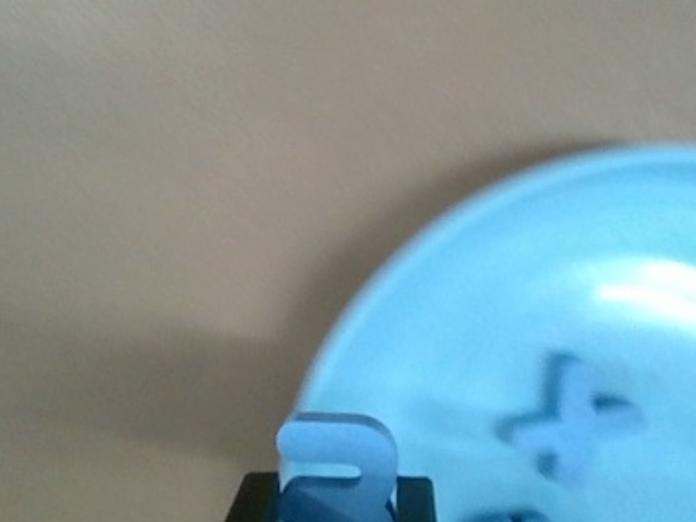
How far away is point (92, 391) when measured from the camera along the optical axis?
0.22 metres

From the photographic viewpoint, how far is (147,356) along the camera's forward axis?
220 mm

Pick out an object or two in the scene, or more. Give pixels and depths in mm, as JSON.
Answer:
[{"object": "blue letter", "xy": [338, 493], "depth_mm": 151}]

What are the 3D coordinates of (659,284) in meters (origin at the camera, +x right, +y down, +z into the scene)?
(0.086, 0.007, 0.209)

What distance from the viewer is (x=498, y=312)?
0.21 metres

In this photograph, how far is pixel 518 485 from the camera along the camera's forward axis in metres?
0.22

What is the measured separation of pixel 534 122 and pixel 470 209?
4.2 centimetres

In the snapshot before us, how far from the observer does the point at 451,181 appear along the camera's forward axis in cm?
21.2

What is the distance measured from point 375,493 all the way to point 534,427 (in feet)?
0.25

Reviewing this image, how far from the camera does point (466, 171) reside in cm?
21.2

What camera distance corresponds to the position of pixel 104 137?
21.1cm

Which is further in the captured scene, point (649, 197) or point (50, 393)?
point (50, 393)

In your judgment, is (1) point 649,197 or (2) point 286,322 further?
(2) point 286,322

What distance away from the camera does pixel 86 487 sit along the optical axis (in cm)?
22.6

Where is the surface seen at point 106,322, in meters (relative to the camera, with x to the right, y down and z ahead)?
(-0.068, 0.017, 0.219)

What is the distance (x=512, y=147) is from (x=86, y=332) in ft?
0.43

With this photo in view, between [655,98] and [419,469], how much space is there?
123mm

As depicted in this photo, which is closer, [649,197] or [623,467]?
[649,197]
